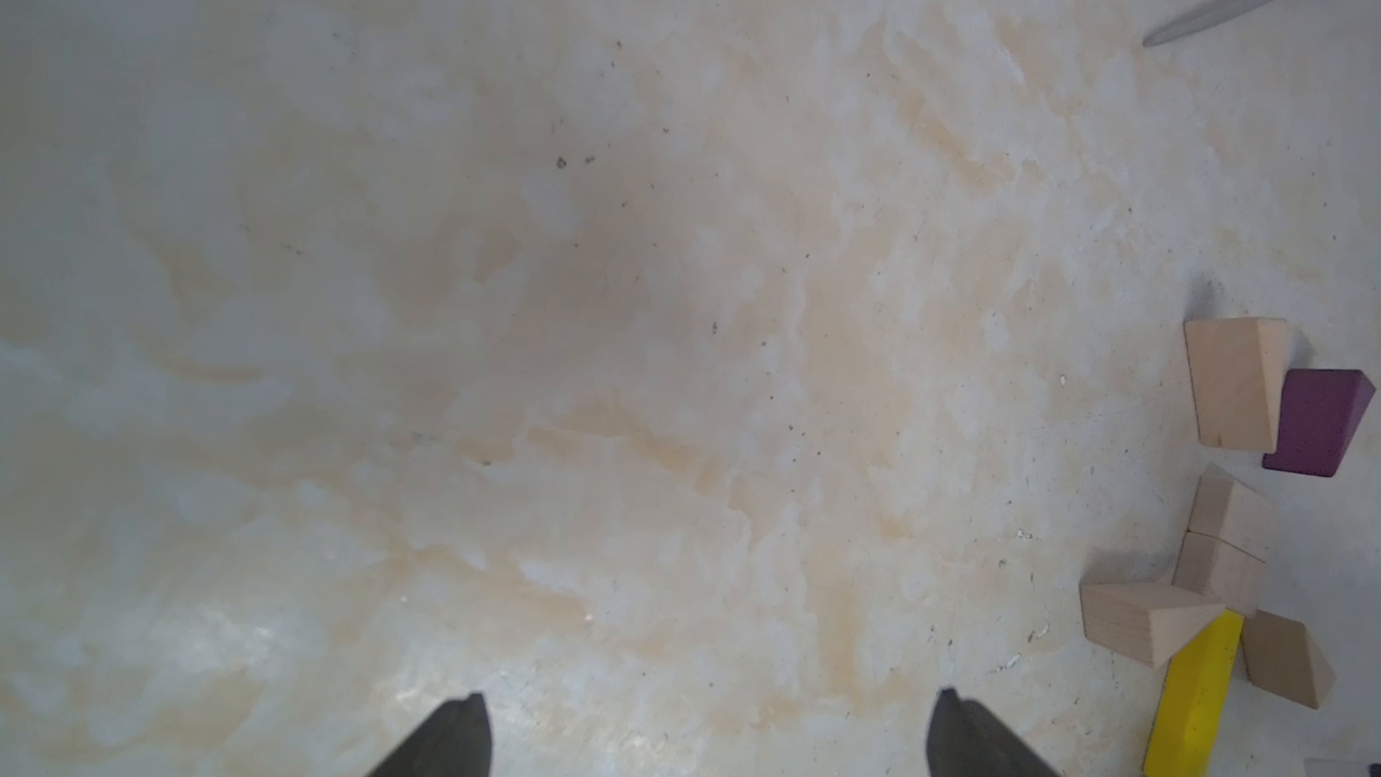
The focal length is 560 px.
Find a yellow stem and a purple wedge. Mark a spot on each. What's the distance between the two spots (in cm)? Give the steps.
Yellow stem: at (1193, 702), depth: about 27.5 cm
Purple wedge: at (1315, 423), depth: about 30.2 cm
Gap across the image: about 15.5 cm
Depth gap = 30.2 - 27.5 = 2.7 cm
Total distance = sqrt(gap across the image^2 + depth gap^2) = sqrt(15.5^2 + 2.7^2) = 15.7 cm
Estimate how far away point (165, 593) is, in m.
0.117
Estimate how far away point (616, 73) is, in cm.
14.8
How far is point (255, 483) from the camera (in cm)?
12.2
